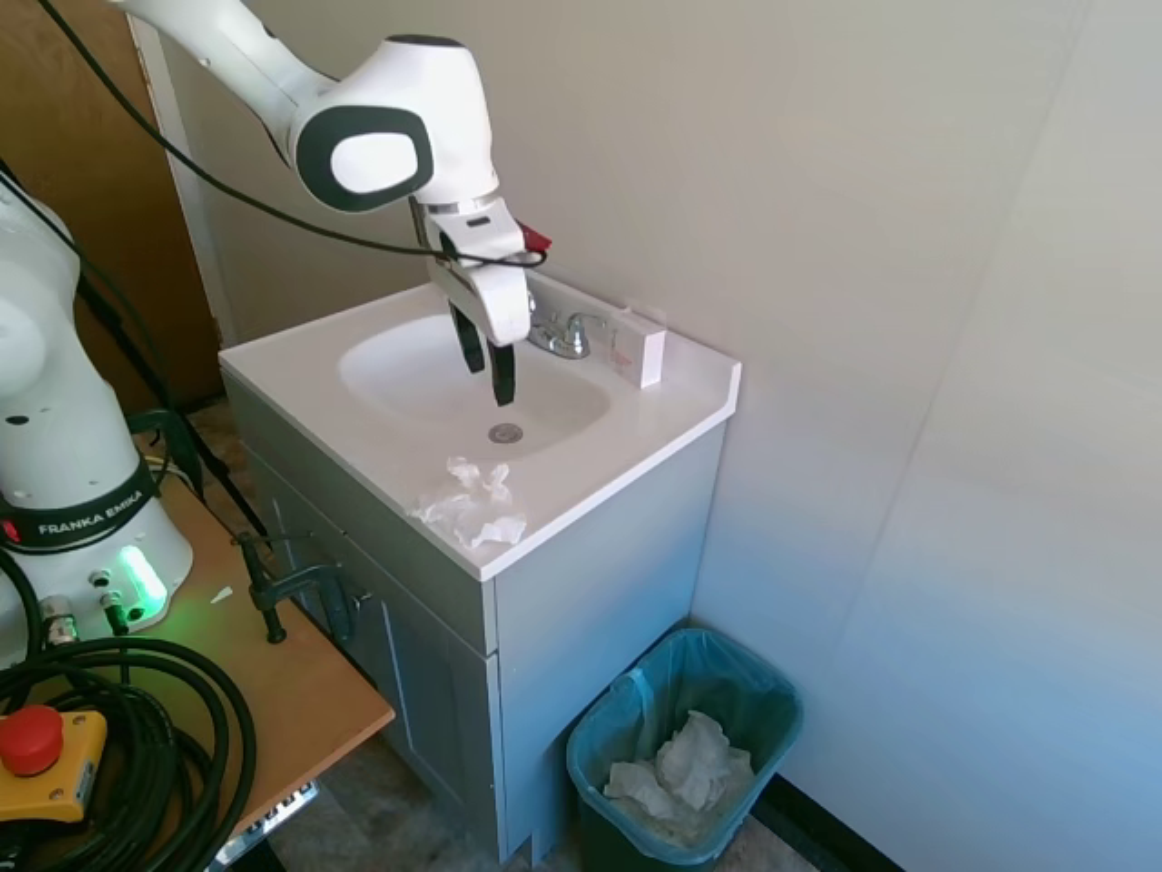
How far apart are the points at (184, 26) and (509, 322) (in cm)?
34.8
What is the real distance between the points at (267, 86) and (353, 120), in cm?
13.1
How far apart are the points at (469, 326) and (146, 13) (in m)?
0.387
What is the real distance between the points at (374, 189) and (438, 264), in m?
0.177
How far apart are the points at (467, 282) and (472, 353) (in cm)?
13.8
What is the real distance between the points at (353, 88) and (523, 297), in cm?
21.9
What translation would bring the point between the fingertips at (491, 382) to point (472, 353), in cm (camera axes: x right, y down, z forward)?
-2.3, -3.5, 1.7
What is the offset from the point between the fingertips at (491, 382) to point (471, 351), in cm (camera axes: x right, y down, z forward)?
-2.5, -3.7, 1.5
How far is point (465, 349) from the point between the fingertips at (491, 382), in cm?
5.0
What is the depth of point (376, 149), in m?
0.580
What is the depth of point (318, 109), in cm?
56.9
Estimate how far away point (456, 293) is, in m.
0.739
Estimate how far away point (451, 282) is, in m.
0.745
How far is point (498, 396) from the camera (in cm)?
76.2
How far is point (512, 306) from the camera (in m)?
0.660
